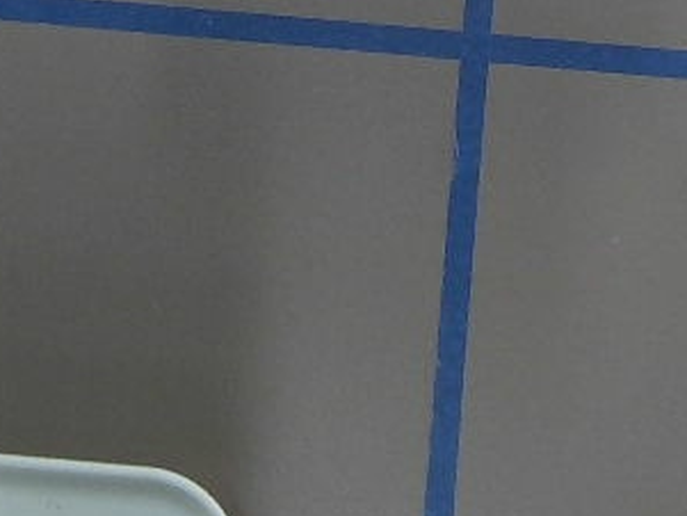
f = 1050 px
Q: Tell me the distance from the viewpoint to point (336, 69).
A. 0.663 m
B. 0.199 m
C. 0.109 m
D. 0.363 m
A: D
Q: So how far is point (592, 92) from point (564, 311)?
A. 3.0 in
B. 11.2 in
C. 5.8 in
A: A
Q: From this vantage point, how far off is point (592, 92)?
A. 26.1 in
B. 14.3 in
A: B
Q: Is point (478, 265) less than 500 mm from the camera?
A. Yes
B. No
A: A
